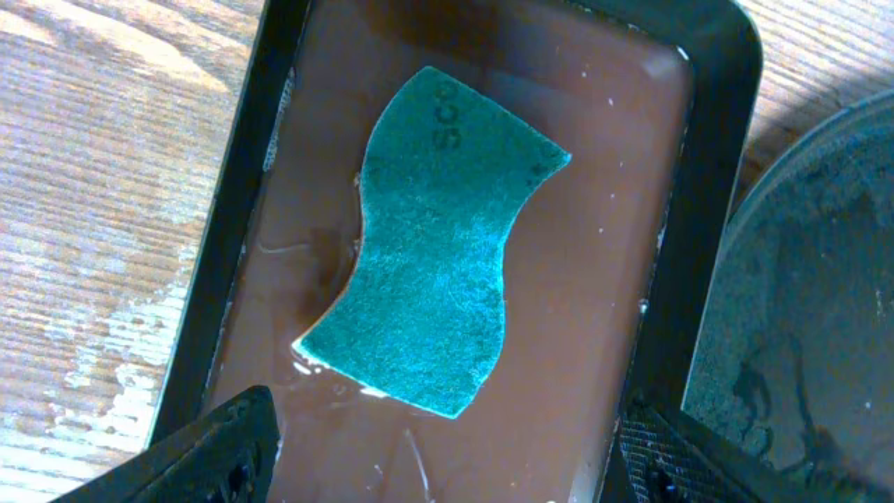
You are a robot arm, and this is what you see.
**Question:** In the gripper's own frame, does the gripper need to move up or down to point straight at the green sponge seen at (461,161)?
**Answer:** Up

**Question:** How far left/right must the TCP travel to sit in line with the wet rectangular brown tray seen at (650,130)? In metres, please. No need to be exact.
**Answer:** Right 0.09 m

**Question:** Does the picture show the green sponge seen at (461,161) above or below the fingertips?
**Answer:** Above

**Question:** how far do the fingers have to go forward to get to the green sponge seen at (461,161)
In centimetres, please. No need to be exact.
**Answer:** 9 cm

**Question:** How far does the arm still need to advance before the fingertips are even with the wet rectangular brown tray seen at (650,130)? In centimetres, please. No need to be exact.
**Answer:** 14 cm

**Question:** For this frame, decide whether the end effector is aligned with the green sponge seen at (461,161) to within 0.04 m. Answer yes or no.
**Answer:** Yes

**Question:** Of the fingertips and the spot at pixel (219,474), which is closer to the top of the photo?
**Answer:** The fingertips

